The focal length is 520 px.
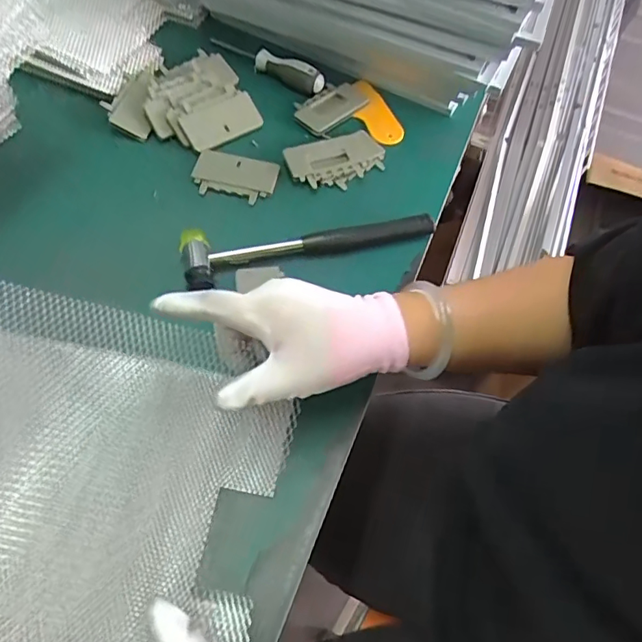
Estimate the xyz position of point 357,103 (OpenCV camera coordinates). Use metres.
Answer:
(0.042, -0.253, 0.605)

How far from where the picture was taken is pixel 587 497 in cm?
25.9

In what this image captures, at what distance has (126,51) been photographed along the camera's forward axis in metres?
0.59

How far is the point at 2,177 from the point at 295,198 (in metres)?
0.29

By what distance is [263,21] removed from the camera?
1.897 ft

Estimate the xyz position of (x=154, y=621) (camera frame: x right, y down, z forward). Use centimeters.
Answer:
(-9.4, 17.1, 29.6)

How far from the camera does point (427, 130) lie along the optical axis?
0.60 m

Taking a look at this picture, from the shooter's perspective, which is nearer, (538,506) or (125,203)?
(538,506)

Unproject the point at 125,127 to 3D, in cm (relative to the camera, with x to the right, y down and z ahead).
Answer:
(-20.8, -20.5, 55.1)

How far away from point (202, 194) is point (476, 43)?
315mm

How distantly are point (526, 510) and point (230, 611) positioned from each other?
0.659 ft

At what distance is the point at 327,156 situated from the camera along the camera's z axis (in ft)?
1.81

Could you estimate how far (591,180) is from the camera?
1046 millimetres

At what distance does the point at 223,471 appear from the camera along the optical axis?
1.298 feet

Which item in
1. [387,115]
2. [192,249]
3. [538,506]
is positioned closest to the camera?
[538,506]

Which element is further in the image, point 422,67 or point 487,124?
point 487,124

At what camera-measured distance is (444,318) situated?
39.8 centimetres

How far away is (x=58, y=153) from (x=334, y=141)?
28.8 centimetres

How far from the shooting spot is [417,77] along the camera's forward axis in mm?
592

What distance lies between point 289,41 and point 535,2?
0.27 meters

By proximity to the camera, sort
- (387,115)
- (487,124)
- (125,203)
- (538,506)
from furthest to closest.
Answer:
(487,124), (387,115), (125,203), (538,506)

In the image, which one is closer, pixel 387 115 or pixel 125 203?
pixel 125 203

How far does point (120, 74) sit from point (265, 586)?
536mm
